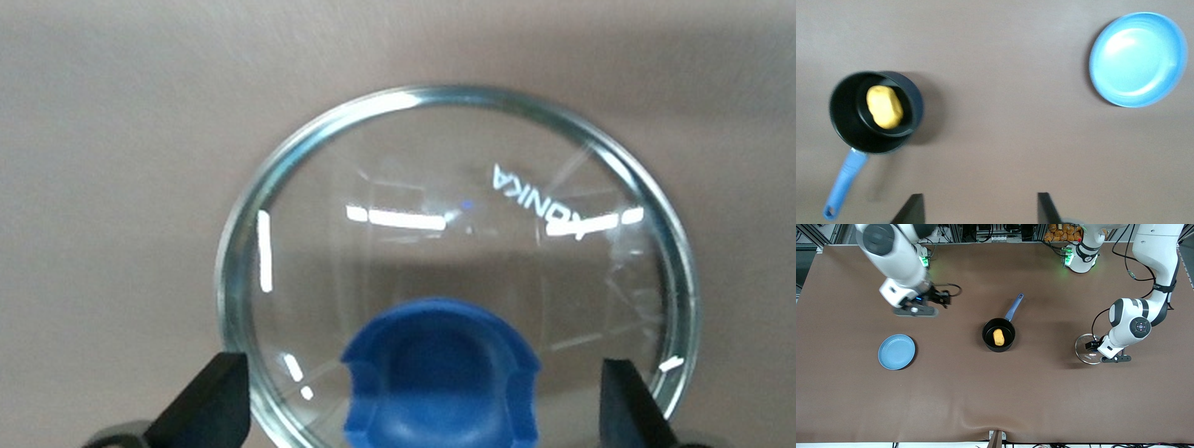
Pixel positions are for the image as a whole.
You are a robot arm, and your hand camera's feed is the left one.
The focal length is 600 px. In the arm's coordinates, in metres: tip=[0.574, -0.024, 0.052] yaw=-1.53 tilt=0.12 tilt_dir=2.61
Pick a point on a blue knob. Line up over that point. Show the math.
Blue knob: at (435, 399)
Spot straight below the gripper: (428, 377)
Error right in the image ≈ 0.002 m
Error up in the image ≈ -0.007 m
Image right, in the arm's axes = (cos(yaw), sin(yaw)) = (cos(-1.53), sin(-1.53)) = (0.041, -0.999)
Image up, in the arm's axes = (-sin(yaw), cos(yaw)) = (0.999, 0.041)
Move = error right × image right + error up × image up = 0.002 × (0.041, -0.999) + (-0.007) × (0.999, 0.041) = (-0.007, -0.002) m
Target = tip + move = (0.574, -0.024) + (-0.007, -0.002) = (0.567, -0.026) m
Length of the move = √((-0.007)² + (-0.002)²) = 0.007 m
Lined up to begin with (within 0.02 m)? 0.007 < 0.02, so yes
